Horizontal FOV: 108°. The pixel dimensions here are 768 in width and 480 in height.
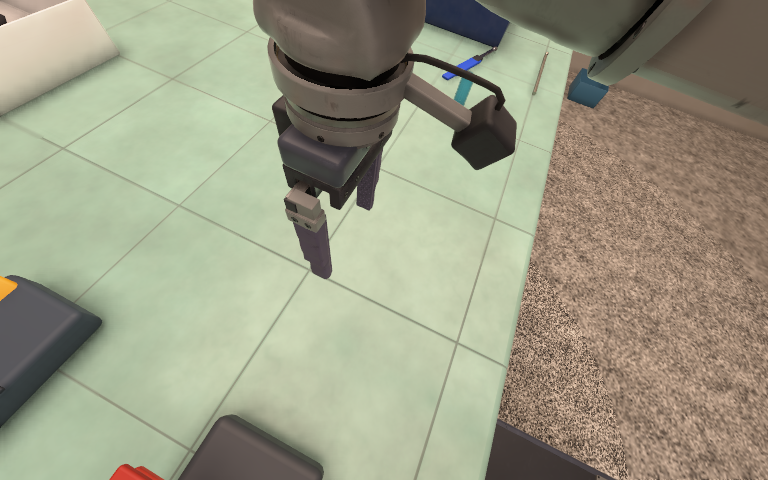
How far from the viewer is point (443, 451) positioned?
0.42 meters

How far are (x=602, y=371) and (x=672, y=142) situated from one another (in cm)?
203.9

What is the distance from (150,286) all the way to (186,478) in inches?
11.89

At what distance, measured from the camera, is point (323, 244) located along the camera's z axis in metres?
0.21

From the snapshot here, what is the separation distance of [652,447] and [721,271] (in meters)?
1.17

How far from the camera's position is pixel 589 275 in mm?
1485

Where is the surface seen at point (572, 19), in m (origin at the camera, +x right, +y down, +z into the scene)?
(0.047, -0.054, 0.069)

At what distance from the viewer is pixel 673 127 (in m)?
2.26

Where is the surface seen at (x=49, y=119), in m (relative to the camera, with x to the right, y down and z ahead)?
(-0.750, -0.270, 0.628)

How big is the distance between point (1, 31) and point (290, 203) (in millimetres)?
917

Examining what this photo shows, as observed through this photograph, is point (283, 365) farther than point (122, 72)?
No

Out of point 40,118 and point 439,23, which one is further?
point 439,23

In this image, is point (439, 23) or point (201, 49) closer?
point (201, 49)

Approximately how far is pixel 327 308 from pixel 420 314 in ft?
0.55

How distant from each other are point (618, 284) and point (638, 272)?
0.17 metres

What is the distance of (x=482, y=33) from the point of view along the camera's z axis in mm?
997

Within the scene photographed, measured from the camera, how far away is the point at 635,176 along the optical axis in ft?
6.28

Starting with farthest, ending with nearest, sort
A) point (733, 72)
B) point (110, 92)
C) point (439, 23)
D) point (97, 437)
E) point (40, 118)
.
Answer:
1. point (439, 23)
2. point (110, 92)
3. point (40, 118)
4. point (97, 437)
5. point (733, 72)

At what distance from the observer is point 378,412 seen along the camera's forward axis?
0.43 m

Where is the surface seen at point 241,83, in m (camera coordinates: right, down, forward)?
(-0.388, -0.426, 0.763)

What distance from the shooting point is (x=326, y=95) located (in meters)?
0.12

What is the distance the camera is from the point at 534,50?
1047 mm

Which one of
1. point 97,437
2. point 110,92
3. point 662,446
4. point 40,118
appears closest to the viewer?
point 97,437
